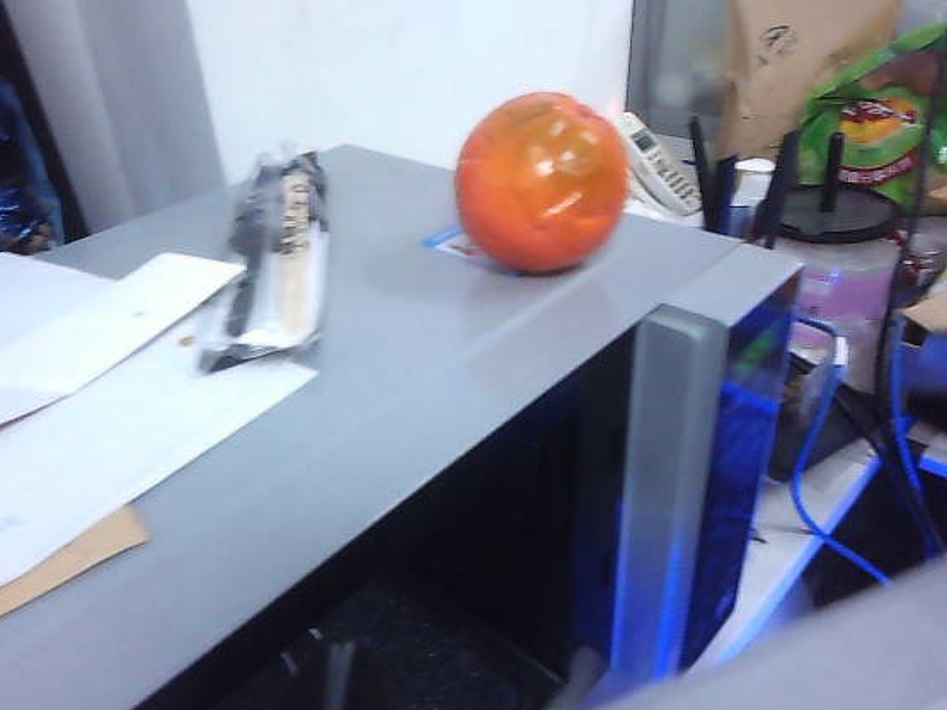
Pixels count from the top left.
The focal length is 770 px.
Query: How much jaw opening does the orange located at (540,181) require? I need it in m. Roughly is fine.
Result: About 0.07 m.
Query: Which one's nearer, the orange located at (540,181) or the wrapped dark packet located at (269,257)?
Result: The orange.
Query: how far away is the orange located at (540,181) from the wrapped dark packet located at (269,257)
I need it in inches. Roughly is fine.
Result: About 5 in.
